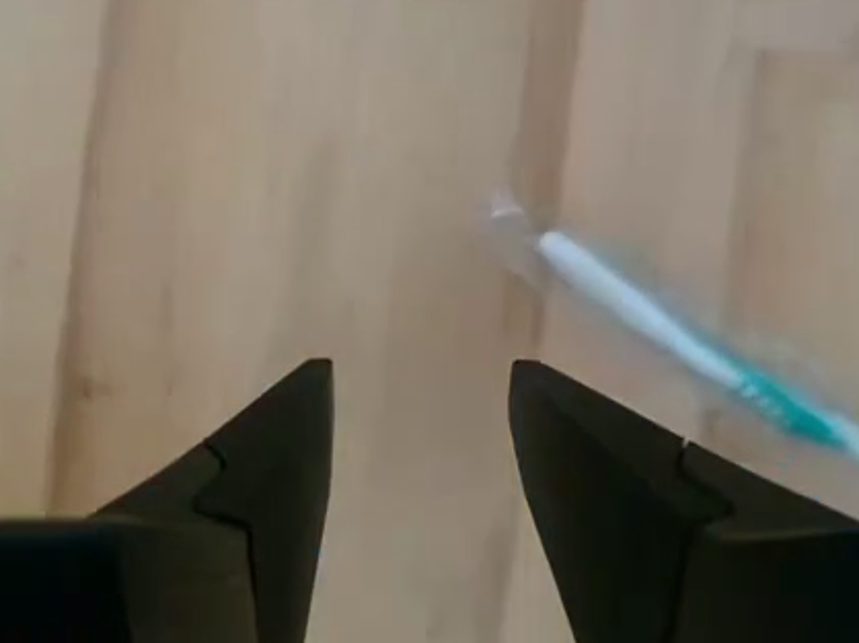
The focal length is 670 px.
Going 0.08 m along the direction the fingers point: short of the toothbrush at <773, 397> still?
nope
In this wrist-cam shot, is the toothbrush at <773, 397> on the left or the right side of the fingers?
right
